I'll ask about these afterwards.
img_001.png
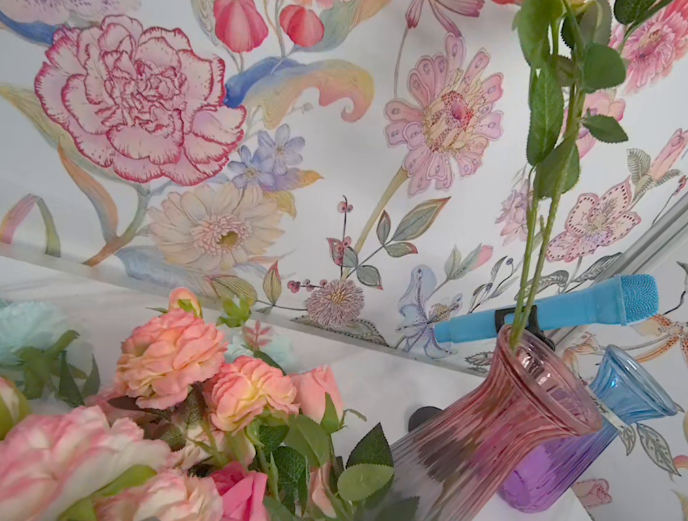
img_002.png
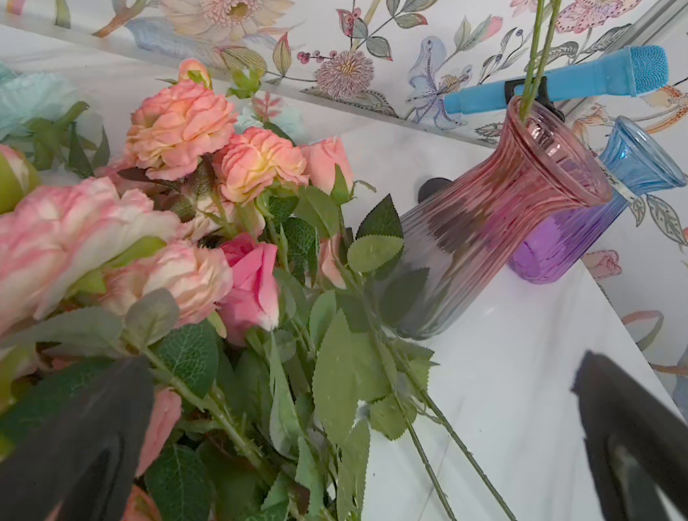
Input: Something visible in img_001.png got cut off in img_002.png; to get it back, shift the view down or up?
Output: up
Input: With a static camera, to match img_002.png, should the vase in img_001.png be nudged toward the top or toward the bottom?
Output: toward the top
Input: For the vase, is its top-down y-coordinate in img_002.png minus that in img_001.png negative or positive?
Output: negative
